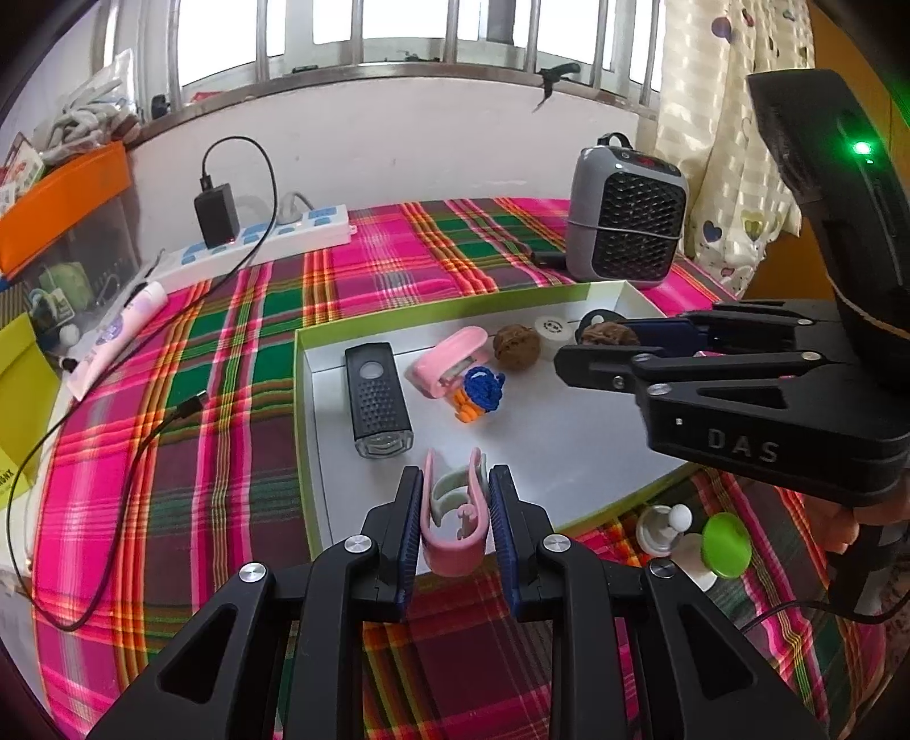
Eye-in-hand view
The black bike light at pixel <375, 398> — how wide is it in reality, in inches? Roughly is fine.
1
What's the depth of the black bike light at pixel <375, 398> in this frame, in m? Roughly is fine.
0.17
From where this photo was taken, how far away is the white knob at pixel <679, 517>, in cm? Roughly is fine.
12
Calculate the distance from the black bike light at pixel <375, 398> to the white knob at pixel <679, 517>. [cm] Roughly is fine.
15
